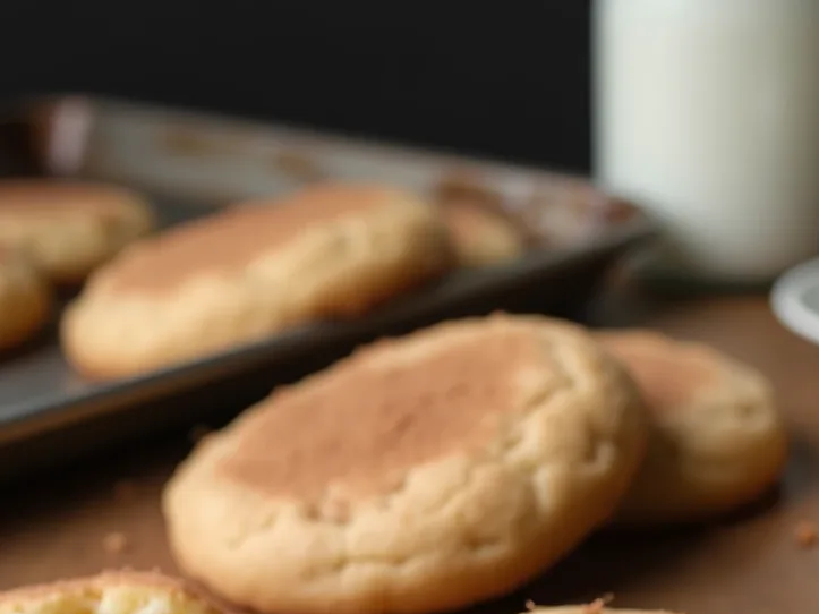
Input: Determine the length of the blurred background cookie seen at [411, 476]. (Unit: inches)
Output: My estimate is 2.9 in.
